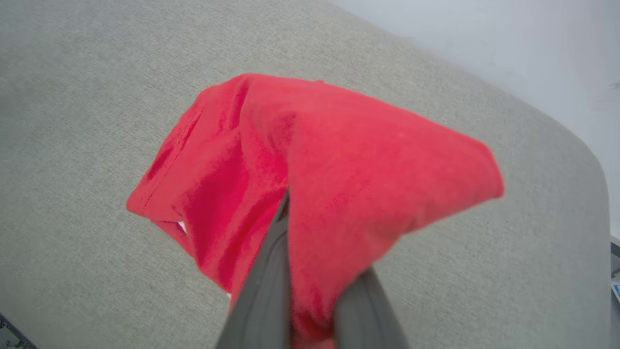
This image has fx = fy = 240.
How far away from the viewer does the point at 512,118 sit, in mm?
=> 299 mm
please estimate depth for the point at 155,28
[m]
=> 0.272 m
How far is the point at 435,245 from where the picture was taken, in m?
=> 0.216 m
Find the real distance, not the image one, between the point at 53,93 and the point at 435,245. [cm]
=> 40.7 cm
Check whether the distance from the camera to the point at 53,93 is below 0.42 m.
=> yes
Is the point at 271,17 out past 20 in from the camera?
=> no
